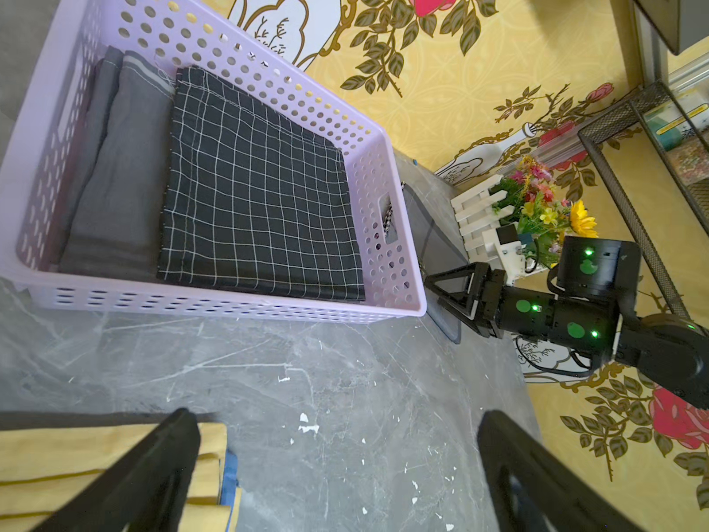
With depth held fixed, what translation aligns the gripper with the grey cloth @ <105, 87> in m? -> 0.187 to the left / 0.095 up
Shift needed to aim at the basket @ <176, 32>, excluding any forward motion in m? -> 0.148 to the left / 0.140 up
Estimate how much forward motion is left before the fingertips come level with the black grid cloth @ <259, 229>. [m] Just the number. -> 0.203
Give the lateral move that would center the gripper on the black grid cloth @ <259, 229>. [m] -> 0.072 to the left
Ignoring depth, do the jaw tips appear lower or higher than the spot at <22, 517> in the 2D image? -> Higher.
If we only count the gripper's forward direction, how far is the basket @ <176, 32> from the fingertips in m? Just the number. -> 0.276
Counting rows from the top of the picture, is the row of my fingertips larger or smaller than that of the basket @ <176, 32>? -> Larger.
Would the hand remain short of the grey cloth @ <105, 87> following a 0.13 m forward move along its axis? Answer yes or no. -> Yes.
